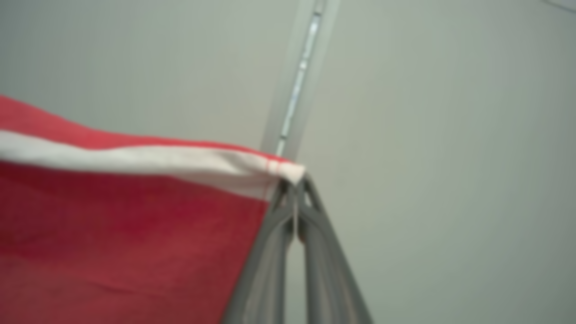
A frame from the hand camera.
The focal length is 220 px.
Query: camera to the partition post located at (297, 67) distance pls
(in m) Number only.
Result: 0.495
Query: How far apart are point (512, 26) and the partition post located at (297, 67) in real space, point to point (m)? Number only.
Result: 0.503
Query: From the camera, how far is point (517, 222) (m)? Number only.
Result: 0.495
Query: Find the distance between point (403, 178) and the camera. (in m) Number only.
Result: 0.499
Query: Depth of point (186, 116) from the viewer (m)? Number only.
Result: 0.506
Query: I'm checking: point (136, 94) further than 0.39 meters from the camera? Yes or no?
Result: yes
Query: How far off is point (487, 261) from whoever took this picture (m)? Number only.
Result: 0.502
